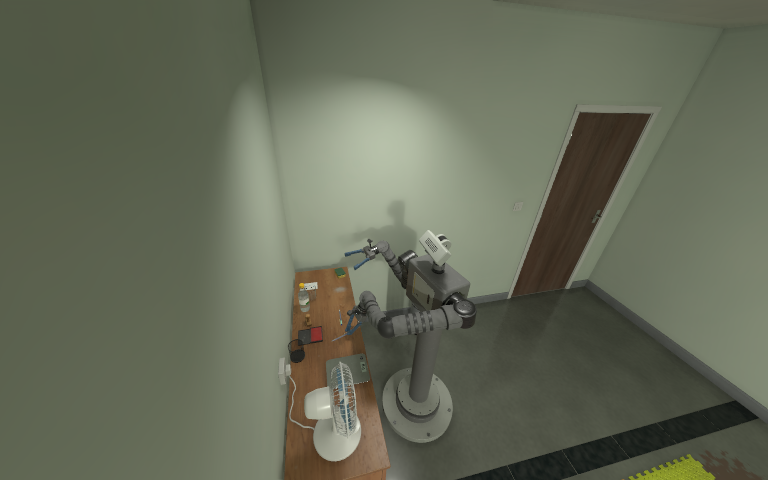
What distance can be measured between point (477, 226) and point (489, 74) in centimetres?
122.1

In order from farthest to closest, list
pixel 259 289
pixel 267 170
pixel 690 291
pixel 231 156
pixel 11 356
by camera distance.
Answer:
1. pixel 690 291
2. pixel 267 170
3. pixel 259 289
4. pixel 231 156
5. pixel 11 356

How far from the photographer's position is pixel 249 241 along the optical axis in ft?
3.099

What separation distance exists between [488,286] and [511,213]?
0.893m

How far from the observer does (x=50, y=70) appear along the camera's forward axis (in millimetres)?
267

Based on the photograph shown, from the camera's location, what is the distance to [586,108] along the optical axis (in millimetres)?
2153

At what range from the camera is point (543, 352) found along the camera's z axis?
2.546m

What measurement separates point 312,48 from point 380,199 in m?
1.050

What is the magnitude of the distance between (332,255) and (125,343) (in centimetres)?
196.7

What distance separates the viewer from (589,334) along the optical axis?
275.3 cm

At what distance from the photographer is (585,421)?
203.3 cm

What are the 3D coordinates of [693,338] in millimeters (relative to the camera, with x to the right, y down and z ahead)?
(2820, 897, 2452)

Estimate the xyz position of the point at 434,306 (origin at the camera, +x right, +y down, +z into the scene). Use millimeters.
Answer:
(259, 341, 1381)

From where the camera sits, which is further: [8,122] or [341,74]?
[341,74]

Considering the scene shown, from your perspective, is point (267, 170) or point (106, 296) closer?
point (106, 296)

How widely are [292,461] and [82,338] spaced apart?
1.163m

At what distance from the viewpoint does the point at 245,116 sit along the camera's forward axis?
1061 millimetres

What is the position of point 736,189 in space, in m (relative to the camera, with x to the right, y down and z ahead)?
(2.774, -0.397, 2.118)

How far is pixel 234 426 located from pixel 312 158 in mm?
1579

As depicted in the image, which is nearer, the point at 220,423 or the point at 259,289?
the point at 220,423

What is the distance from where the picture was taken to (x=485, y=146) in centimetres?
212.4

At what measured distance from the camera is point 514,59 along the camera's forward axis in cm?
184.6

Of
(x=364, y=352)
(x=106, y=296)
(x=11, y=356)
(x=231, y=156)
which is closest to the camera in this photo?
(x=11, y=356)
